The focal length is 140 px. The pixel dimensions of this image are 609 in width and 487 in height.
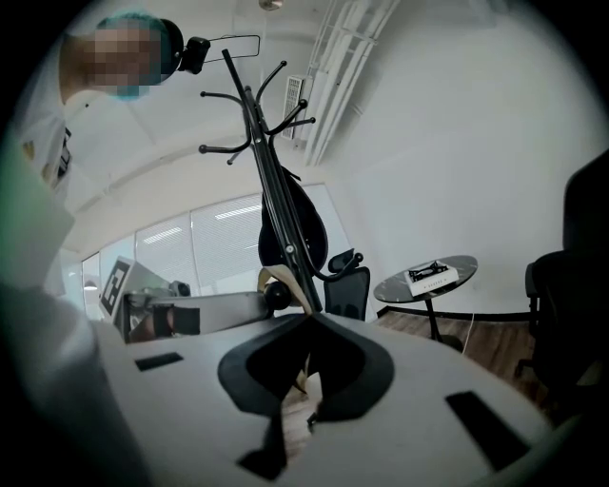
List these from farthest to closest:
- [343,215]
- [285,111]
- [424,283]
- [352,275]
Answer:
1. [343,215]
2. [285,111]
3. [352,275]
4. [424,283]

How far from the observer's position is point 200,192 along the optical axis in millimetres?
1818

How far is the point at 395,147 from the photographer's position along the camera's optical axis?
1242mm

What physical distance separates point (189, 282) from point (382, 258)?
2.635m

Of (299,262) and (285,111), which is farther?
(285,111)

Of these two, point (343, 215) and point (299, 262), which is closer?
point (299, 262)

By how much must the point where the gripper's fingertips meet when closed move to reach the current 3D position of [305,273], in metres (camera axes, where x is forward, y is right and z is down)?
(0.111, 0.003, -0.004)

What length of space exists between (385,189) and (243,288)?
2.154m

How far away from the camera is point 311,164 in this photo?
92.01 inches

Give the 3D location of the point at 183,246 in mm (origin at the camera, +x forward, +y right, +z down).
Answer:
(1619, -1738, 71)

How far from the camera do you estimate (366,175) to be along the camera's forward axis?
5.791ft

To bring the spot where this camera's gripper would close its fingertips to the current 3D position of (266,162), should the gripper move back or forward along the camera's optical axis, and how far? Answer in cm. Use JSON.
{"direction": "forward", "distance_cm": 14.5}

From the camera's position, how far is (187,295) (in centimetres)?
13.7

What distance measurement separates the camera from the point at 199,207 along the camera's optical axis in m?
1.772

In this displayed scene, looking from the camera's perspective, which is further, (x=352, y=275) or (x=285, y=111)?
(x=285, y=111)

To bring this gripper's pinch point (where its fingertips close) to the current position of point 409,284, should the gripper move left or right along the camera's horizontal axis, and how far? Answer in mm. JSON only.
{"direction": "right", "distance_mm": 580}

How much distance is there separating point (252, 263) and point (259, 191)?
107.0cm

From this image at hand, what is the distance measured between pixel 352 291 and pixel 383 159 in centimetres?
151.8

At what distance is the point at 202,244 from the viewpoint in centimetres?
168.8

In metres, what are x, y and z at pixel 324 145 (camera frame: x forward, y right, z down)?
(1.974, 0.241, -1.503)

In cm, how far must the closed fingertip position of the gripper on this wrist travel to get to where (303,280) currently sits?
10.7

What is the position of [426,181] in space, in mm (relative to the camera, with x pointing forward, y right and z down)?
(1056, 1104, -566)

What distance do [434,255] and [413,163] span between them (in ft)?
3.078

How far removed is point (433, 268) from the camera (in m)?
0.671

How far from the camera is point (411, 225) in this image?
1.351 metres

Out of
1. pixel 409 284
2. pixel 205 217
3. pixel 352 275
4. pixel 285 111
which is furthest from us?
pixel 205 217

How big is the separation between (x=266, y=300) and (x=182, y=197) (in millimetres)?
2625
